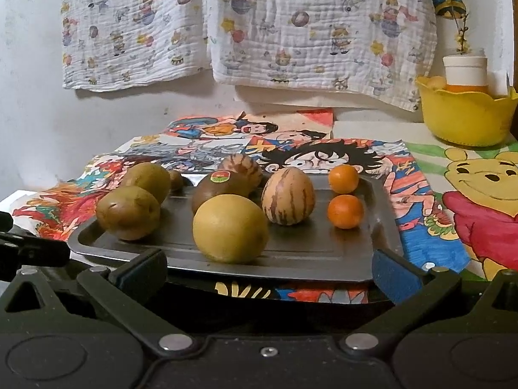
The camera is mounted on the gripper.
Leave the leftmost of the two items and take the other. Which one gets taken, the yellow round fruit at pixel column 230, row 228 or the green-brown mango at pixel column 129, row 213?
the yellow round fruit
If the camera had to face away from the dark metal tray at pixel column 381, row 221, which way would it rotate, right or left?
left
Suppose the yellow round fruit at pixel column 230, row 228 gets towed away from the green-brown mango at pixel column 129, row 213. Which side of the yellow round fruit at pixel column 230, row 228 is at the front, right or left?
right
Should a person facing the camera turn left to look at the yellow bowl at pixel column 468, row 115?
yes
